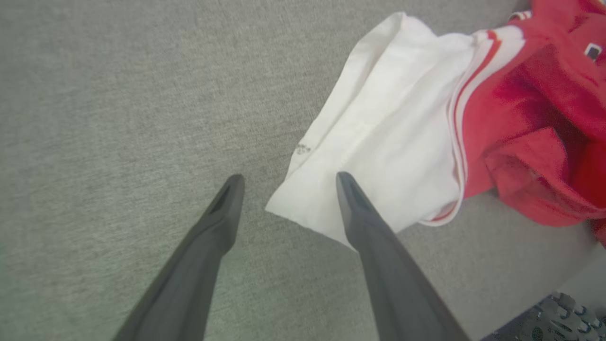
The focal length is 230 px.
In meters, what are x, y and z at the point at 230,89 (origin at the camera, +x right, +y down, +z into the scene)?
(-0.043, -0.044, 0.139)

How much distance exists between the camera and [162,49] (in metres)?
0.139

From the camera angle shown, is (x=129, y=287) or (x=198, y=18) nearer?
(x=129, y=287)

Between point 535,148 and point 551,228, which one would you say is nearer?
point 535,148

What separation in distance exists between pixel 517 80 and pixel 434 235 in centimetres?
10.4

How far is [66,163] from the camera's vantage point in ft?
0.387

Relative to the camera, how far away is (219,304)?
12.1 centimetres

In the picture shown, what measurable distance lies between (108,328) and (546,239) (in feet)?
0.950

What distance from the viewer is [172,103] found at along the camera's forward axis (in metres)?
0.132

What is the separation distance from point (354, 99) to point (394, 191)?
0.168ft

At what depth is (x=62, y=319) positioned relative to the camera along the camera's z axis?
4.21 inches

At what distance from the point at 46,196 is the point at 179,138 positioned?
73mm

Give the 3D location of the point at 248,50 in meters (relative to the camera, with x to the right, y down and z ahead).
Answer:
(-0.034, -0.071, 0.146)

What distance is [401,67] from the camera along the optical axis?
11.6 cm

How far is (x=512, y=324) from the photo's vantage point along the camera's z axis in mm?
148

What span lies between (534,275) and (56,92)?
334 millimetres

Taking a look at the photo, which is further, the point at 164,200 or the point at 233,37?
the point at 233,37

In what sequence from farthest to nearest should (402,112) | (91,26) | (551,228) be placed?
(551,228)
(91,26)
(402,112)

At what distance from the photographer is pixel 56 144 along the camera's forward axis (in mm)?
119

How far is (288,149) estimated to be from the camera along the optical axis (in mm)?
137

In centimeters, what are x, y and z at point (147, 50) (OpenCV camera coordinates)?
(-9.4, -6.9, 13.8)

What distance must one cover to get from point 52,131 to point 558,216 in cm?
32.3

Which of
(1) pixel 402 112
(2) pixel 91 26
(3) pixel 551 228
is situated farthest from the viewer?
(3) pixel 551 228
